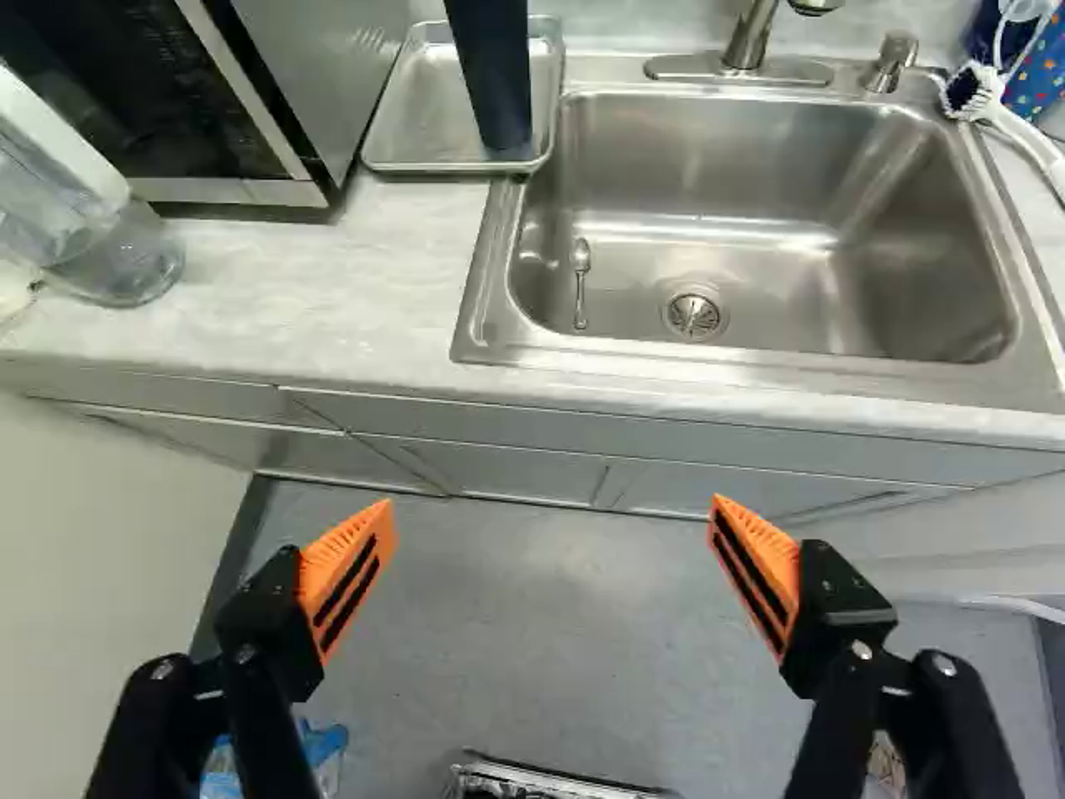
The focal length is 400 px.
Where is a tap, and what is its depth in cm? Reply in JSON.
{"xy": [754, 32], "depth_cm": 48.6}
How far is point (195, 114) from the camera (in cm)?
34.8
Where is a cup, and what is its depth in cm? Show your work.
Position in the image: (488, 75)
Opposite edges: (465, 80), (530, 77)
Size in pixels = sqrt((530 - 465)^2 + (80 - 77)^2) = 65 px
Actual size ≈ 7.3 cm
Distance from the camera = focal length * actual size / size in pixels = 400 * 7.3 / 65 = 44.9 cm
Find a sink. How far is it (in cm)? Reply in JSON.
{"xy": [767, 200], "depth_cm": 63.3}
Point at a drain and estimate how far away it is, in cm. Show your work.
Position in the image: (693, 310)
Opposite edges: (667, 303), (721, 330)
Size in pixels = sqrt((721 - 667)^2 + (330 - 303)^2) = 60 px
Actual size ≈ 9.3 cm
Distance from the camera = focal length * actual size / size in pixels = 400 * 9.3 / 60 = 62.0 cm
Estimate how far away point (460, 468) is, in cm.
72.6
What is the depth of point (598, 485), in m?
0.746
